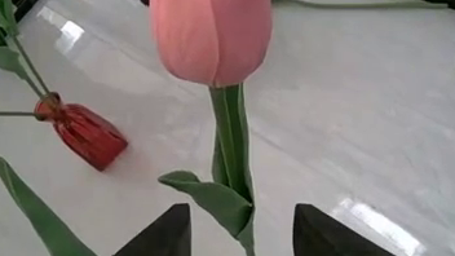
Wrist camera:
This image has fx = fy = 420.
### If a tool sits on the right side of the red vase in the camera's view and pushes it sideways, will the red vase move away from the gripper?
Yes.

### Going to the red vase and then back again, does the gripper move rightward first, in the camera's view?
No.

